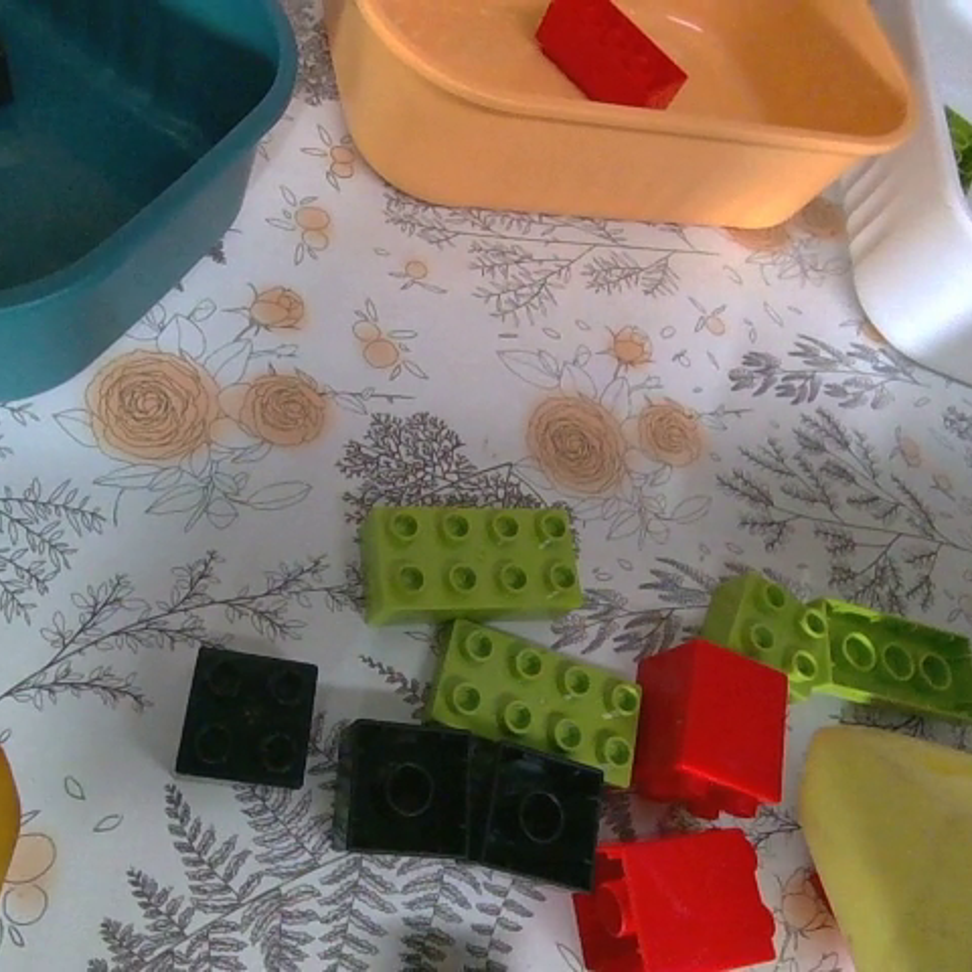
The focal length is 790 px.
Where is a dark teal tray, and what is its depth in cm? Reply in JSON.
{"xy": [27, 227], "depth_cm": 25.6}
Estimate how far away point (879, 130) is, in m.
0.326
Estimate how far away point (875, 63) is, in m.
0.338
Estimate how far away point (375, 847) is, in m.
0.190
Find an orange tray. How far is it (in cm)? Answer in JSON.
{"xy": [796, 92], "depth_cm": 37.4}
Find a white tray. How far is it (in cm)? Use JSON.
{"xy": [940, 288], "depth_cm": 32.0}
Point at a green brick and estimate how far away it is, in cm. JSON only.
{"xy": [503, 687], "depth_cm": 23.0}
